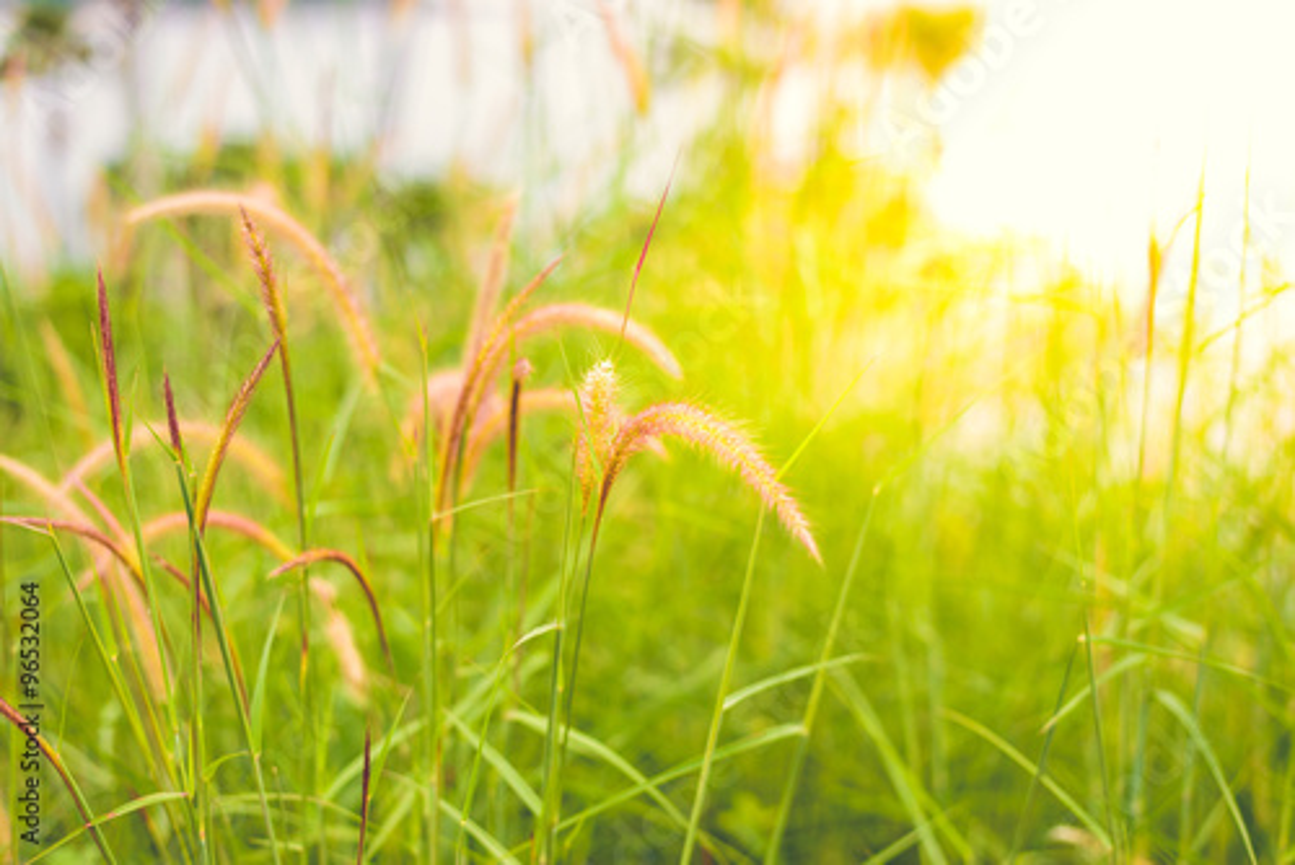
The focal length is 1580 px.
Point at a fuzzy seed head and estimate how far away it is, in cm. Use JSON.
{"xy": [718, 449], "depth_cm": 83.2}
